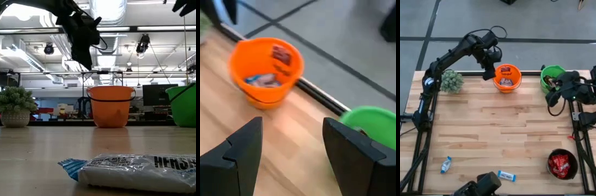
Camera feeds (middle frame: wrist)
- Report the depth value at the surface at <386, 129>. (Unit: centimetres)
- Seen from the camera, the surface at <386, 129> lies at a depth of 37.1 cm.
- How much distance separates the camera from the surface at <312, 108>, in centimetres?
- From the viewpoint of this photo, the surface at <312, 108> is 50.7 cm away.
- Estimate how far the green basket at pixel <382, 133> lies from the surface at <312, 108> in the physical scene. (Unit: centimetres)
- A straight line from the surface at <312, 108> to the green basket at pixel <382, 133> would be 19.0 cm long.
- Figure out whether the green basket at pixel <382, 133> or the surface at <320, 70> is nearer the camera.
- Of the surface at <320, 70> and the green basket at pixel <382, 133>, the shallower in depth is the green basket at pixel <382, 133>.
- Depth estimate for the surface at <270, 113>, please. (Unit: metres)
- The surface at <270, 113> lies at roughly 0.477 m from the camera.
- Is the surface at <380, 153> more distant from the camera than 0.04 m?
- yes
